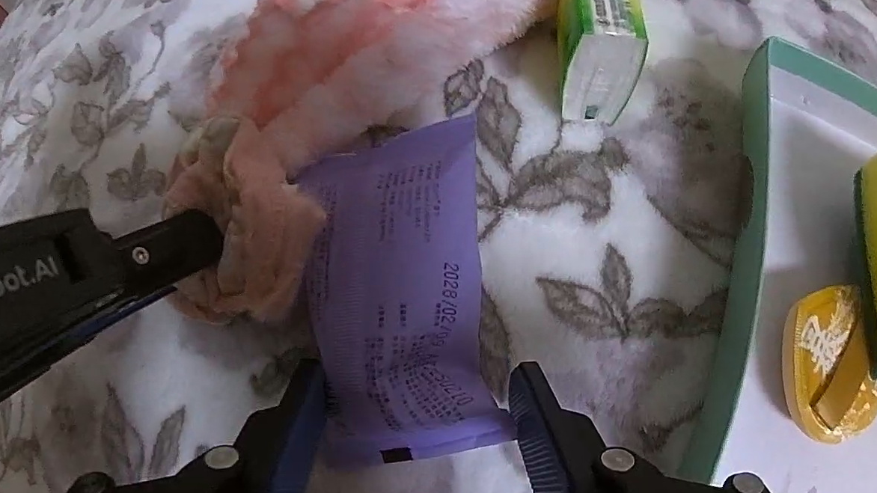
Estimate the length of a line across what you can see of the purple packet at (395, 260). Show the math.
Physical size ≈ 9.0 cm
Endpoints: (381, 146), (421, 457)
Apparent size = √((421 − 381)² + (457 − 146)²) = 314 px
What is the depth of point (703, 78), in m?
0.144
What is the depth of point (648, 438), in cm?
11.7
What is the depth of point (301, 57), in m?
0.139
